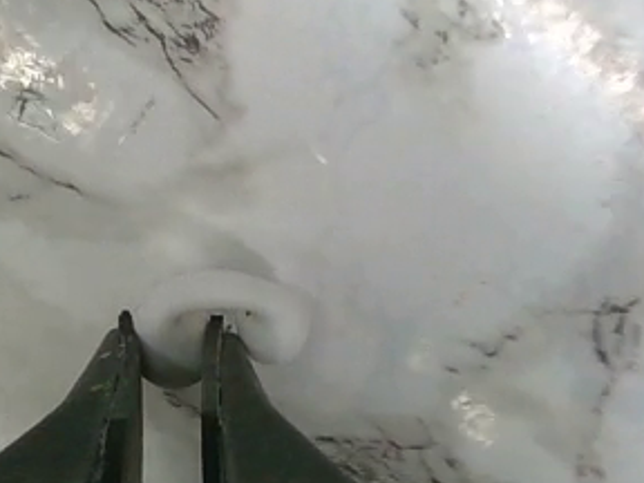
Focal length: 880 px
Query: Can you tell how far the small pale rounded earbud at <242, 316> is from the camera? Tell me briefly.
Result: About 15.7cm from the camera.
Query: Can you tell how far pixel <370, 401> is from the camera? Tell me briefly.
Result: About 16.3cm from the camera.
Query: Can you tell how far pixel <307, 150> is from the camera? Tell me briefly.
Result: About 14.9cm from the camera.
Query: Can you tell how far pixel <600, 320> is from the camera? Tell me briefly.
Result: About 16.0cm from the camera.
